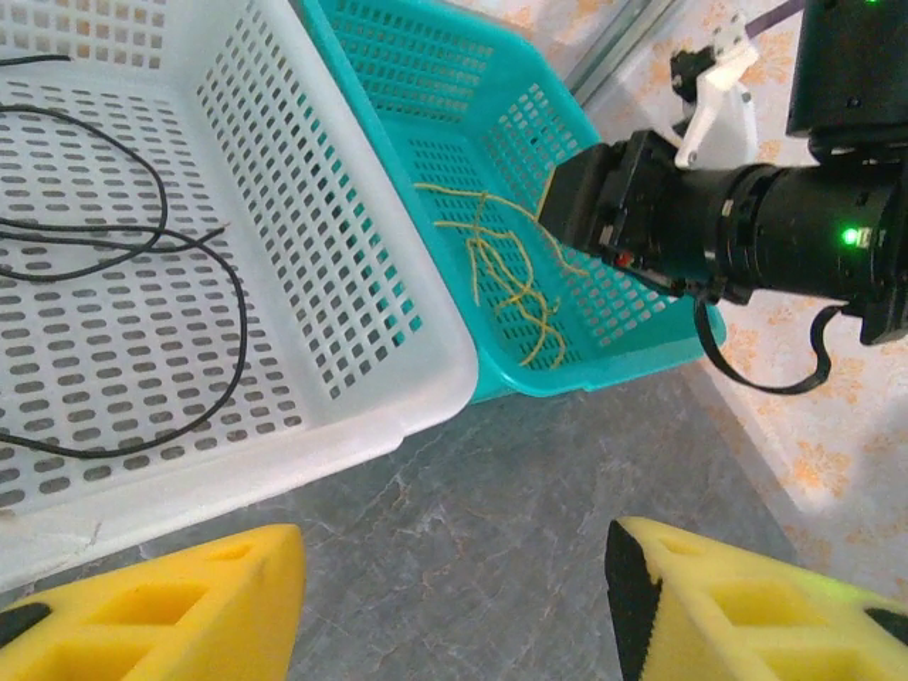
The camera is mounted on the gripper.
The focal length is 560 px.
Operator: Please tell me if, in the camera image, the end effector must shift up or down to be aimed at the white basket at (219,88).
A) up
B) down
Robot: A
Operator: How far must I translate sideways so my jaws align with the white basket at (219,88)?
A) 6.2 in left
B) 6.2 in right
Robot: A
Operator: how much further forward from fingertips to the white basket at (219,88)
A) 47.5 in
B) 24.9 in
C) 90.4 in
D) 13.1 in
Robot: D
